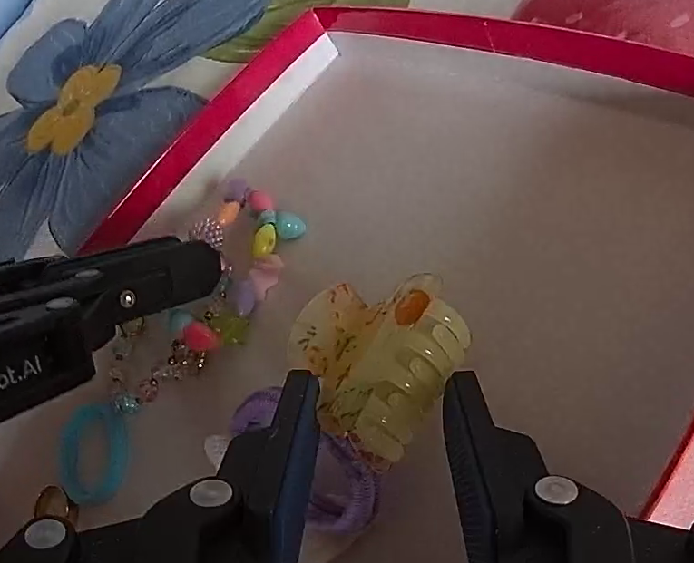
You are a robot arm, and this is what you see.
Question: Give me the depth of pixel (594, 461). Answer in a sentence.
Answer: Pixel (594, 461) lies at roughly 11.6 centimeters from the camera.

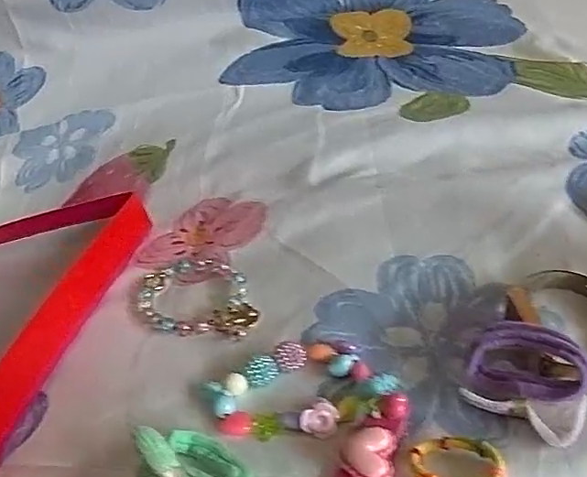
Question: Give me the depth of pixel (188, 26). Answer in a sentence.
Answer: Pixel (188, 26) lies at roughly 56.1 centimeters from the camera.

